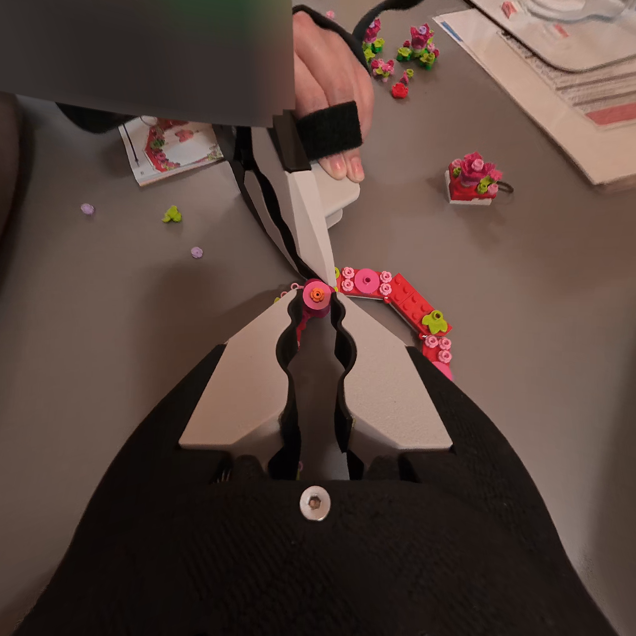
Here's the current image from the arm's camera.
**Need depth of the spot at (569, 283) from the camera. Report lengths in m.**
Maybe 0.190m.

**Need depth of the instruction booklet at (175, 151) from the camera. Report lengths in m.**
Maybe 0.229m.

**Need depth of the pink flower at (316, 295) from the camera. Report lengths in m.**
Maybe 0.147m.

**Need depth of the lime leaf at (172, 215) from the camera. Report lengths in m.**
Maybe 0.199m.

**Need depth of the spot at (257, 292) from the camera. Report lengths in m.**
Maybe 0.185m.

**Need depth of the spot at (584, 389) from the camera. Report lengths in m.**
Maybe 0.164m.

